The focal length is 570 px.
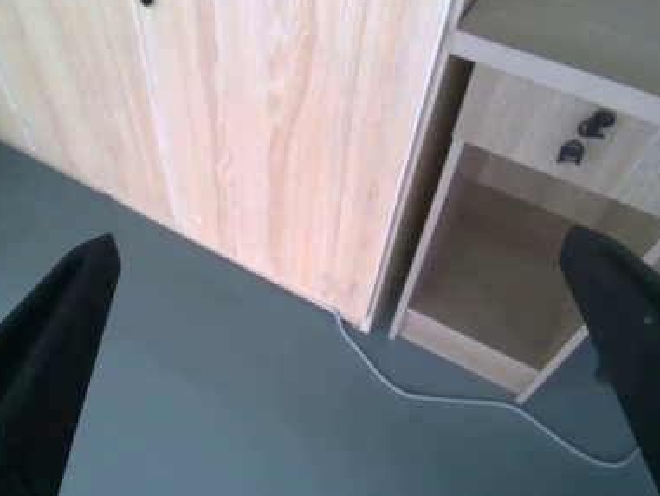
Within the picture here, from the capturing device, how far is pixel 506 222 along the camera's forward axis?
4.004 ft

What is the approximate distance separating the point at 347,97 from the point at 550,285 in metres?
0.624

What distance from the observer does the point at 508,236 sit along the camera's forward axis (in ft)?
3.933

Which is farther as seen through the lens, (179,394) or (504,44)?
(179,394)

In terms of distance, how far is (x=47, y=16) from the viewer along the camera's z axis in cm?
88.6

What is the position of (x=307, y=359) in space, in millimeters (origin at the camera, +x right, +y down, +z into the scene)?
(-49, 229, 1129)

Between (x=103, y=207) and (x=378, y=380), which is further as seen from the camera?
(x=103, y=207)

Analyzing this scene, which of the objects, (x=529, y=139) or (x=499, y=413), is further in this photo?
(x=499, y=413)

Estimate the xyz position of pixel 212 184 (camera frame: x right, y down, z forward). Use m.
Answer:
(-0.214, -0.110, 1.000)

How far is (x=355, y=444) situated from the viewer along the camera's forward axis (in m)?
1.035

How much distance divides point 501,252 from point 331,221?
42.6 centimetres

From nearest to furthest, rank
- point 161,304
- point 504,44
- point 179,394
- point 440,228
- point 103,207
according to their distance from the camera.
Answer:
point 504,44, point 440,228, point 179,394, point 161,304, point 103,207

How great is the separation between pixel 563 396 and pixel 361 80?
0.786 metres

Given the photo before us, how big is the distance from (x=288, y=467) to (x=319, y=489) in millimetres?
67

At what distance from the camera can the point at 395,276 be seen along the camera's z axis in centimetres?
104.2

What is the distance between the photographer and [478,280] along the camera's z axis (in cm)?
112.5

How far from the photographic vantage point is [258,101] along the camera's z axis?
81.1cm

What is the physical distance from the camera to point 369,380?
44.05 inches

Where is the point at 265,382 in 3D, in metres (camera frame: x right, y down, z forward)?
(-0.129, 0.267, 1.088)

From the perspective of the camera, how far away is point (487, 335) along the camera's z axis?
41.54 inches

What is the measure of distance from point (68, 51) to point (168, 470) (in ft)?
2.438

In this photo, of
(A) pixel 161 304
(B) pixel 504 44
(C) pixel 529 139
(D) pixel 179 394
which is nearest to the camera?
(B) pixel 504 44

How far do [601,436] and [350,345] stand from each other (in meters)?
0.507
